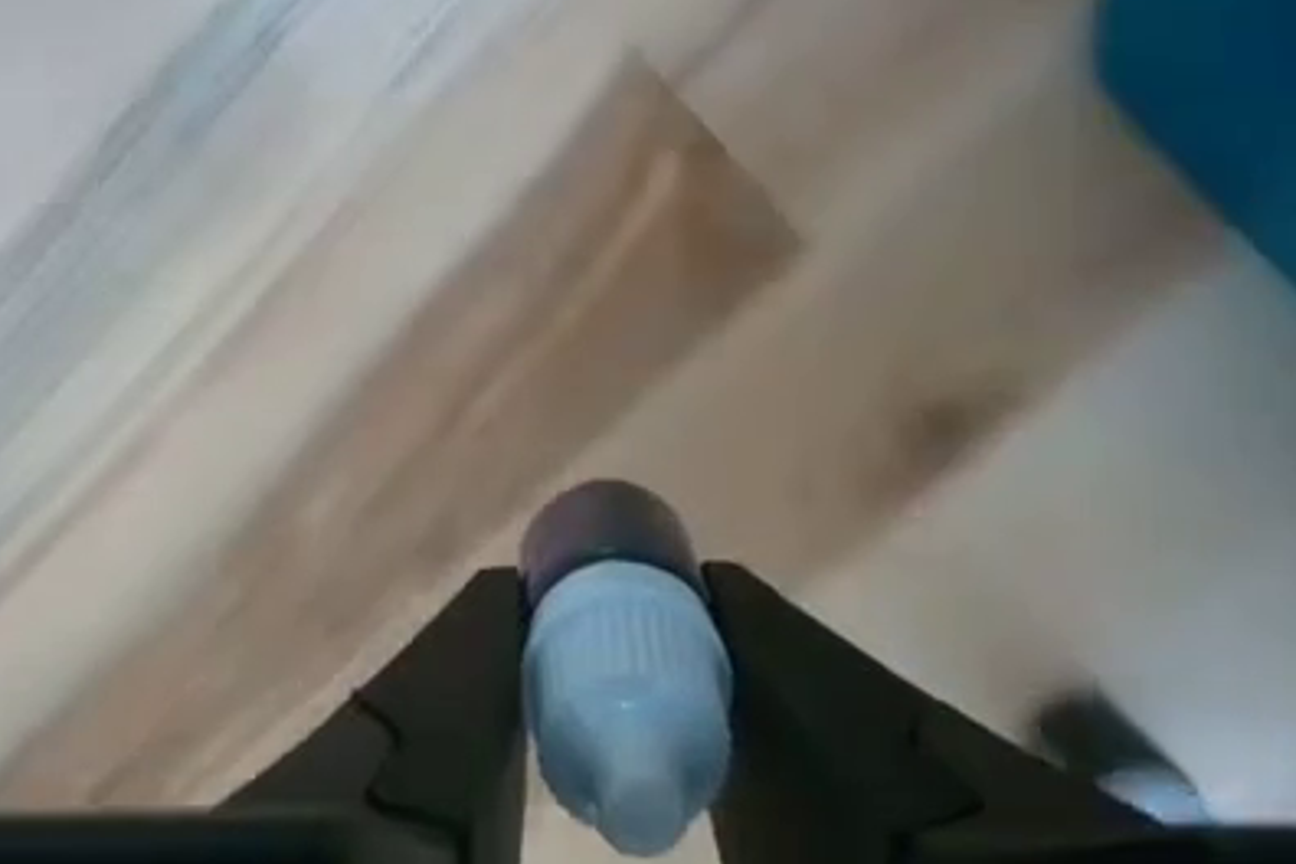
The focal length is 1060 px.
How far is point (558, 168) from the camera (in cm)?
16.3
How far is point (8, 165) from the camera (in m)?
0.167
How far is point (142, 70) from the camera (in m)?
0.162
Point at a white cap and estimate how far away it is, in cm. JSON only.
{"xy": [630, 682], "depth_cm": 8.7}
